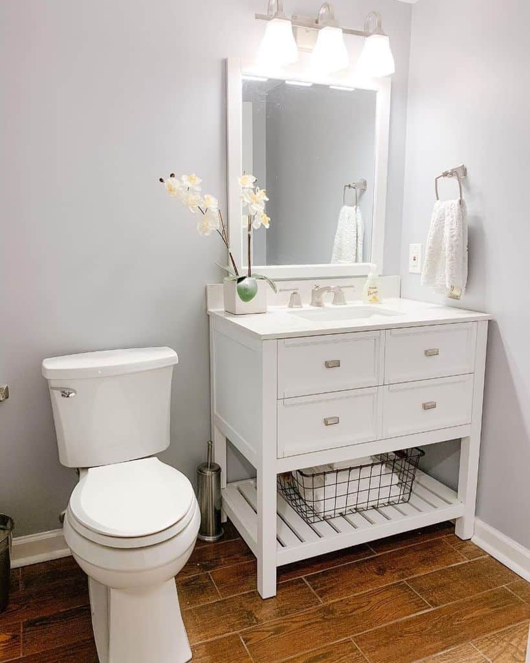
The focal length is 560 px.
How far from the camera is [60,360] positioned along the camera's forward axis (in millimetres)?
1891

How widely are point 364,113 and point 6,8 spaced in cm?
137

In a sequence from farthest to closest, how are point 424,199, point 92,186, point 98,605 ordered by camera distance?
point 424,199 > point 92,186 > point 98,605

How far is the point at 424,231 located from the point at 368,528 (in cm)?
124

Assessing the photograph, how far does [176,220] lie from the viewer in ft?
6.92

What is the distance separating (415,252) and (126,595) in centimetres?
175

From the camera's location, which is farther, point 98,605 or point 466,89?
point 466,89

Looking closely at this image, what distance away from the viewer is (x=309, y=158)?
7.45 feet

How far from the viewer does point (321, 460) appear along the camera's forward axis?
186cm

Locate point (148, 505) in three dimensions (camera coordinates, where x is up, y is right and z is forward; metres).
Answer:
(-0.48, -0.32, 1.54)

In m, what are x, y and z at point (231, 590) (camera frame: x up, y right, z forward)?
(-0.88, -0.11, 1.90)

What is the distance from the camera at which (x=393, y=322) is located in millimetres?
1908

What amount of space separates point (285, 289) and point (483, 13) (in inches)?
48.3

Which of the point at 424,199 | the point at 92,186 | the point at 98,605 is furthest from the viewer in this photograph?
the point at 424,199

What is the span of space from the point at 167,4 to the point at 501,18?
1162 millimetres

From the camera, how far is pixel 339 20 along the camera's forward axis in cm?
224

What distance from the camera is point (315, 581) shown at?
6.39 feet

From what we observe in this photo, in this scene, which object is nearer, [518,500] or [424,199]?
[518,500]

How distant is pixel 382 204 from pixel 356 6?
80cm

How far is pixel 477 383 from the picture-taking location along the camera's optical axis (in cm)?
210

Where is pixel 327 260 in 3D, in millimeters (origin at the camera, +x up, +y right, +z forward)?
(301, 266, 2377)

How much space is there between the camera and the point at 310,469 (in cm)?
214

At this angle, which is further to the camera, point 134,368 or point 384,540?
point 384,540
